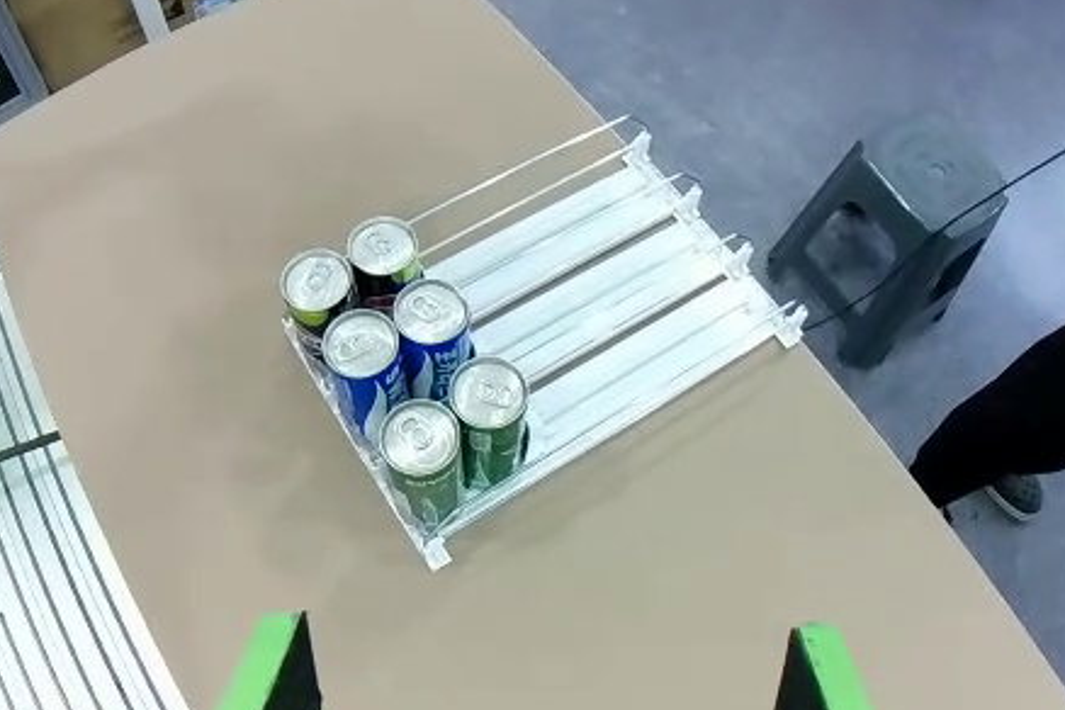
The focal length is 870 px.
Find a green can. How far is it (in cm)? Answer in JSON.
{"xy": [489, 392], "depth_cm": 56.4}
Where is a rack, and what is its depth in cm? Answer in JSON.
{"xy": [618, 302], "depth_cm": 75.4}
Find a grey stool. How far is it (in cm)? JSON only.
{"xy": [915, 178], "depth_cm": 145.2}
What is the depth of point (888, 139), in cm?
148.9
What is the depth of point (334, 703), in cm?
61.1
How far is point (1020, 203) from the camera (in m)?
2.01
